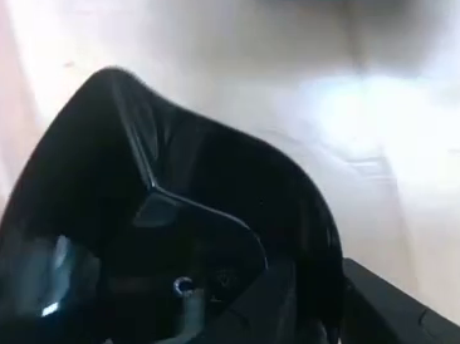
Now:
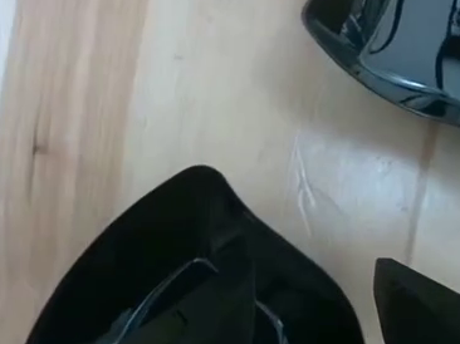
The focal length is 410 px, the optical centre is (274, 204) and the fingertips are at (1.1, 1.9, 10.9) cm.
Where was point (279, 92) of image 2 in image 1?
[184, 54]
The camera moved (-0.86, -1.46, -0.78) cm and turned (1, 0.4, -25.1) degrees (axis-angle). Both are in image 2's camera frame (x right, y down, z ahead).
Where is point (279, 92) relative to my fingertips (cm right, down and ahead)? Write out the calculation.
Same point in image 1: (184, 54)
Lens distortion: small
Without the rotation = (184, 54) rotated by (-1, -0.4, 25.1) degrees = (252, 37)
Shift in y = 37 − 92 = -55 px
Pixels from centre = 37 − 204 = -167 px
Depth = (focal length × move down − pixels from centre × move ahead) / shift = (410 × (-1.46) − (-167) × (-0.78)) / (-55) = (-598.6 − 130.26) / (-55) = -728.86 / (-55) = 13.3 cm
Right of the camera = (x − centre x) × depth / focal length = (279 − 274) × 13.3 / 410 = 0.2 cm
Down from the camera = (y − centre y) × depth / focal length = (92 − 204) × 13.3 / 410 = -3.6 cm
Offset = (right, down, depth) − fingertips = (0.2, -3.6, 13.3) − (1.1, 1.9, 10.9) = (-0.9, -5.5, 2.4) cm
Would the fingertips close on that exact spot? no
